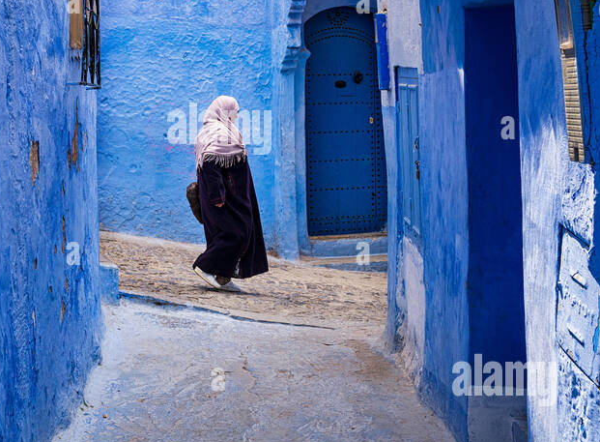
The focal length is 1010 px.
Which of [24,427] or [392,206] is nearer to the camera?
[24,427]

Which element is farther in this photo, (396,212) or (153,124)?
(153,124)

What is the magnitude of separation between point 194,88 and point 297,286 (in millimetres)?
3007

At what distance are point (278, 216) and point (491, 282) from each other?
7.00 meters

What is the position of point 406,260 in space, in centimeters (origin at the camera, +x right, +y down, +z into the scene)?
(70, 26, 682)

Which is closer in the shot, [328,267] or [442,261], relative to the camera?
[442,261]

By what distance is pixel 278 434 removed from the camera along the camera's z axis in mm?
5395

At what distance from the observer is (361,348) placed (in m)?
7.50

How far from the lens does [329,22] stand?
12251 mm

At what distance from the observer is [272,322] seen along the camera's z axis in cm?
833

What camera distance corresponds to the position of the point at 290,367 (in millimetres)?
6804

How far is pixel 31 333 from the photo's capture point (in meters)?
4.70

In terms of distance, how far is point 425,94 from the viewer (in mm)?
5909

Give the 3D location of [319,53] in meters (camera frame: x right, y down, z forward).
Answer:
(0.23, -2.04, 12.28)

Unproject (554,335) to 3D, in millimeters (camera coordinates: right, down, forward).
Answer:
(896, 402, 3677)

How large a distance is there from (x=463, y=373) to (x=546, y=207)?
1.62m

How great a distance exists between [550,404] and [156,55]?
341 inches

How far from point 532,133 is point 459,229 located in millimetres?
1394

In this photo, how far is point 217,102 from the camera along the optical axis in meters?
9.47

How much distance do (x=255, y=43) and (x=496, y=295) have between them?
24.1 ft

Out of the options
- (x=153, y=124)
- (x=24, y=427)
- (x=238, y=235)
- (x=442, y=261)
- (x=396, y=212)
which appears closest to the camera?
(x=24, y=427)

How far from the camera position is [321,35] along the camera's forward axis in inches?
482

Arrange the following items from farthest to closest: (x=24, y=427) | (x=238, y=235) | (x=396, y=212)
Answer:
1. (x=238, y=235)
2. (x=396, y=212)
3. (x=24, y=427)
